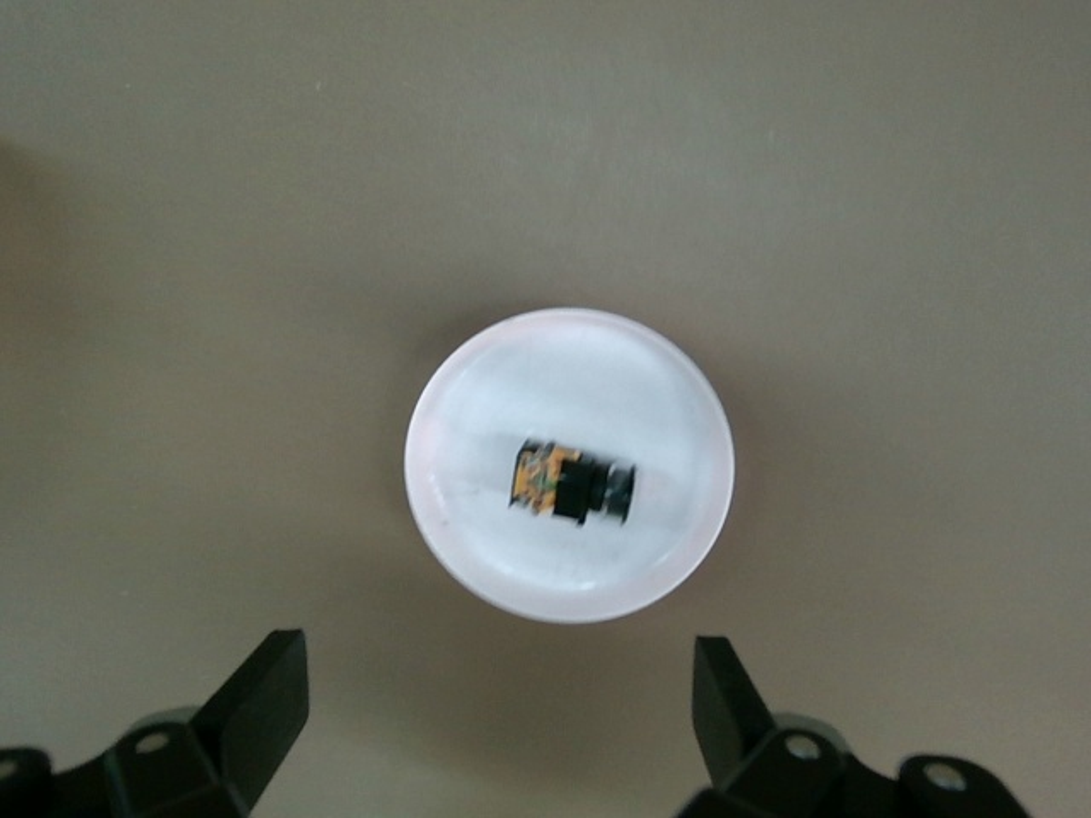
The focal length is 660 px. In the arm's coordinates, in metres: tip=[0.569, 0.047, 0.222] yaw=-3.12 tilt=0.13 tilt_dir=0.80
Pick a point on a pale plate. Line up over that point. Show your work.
Pale plate: pixel (486, 563)
Where the gripper would land: (562, 436)
Error right in the picture: about -0.048 m
Error up in the picture: about -0.079 m
Picture right, in the arm's axes = (cos(yaw), sin(yaw)) = (cos(-3.12), sin(-3.12)) = (-1.000, -0.022)
Picture up, in the arm's axes = (-sin(yaw), cos(yaw)) = (0.022, -1.000)
Move = error right * picture right + error up * picture up = -0.048 * (-1.000, -0.022) + (-0.079) * (0.022, -1.000) = (0.046, 0.080) m
Goal = tip + move = (0.569, 0.047) + (0.046, 0.080) = (0.615, 0.127) m
Length of the move = sqrt(0.046^2 + 0.080^2) = 0.092 m
Lined up already (within 0.02 m)? 0.092 >= 0.02, so no
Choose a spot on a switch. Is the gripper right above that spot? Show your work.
Switch: pixel (570, 486)
Where the gripper would land: (562, 436)
Error right in the picture: about 0.006 m
Error up in the picture: about -0.021 m
Picture right, in the arm's axes = (cos(yaw), sin(yaw)) = (cos(-3.12), sin(-3.12)) = (-1.000, -0.022)
Picture up, in the arm's axes = (-sin(yaw), cos(yaw)) = (0.022, -1.000)
Move = error right * picture right + error up * picture up = 0.006 * (-1.000, -0.022) + (-0.021) * (0.022, -1.000) = (-0.006, 0.021) m
Goal = tip + move = (0.569, 0.047) + (-0.006, 0.021) = (0.563, 0.068) m
Length of the move = sqrt((-0.006)^2 + 0.021^2) = 0.022 m
Lined up (within 0.02 m)? 0.022 >= 0.02, so no
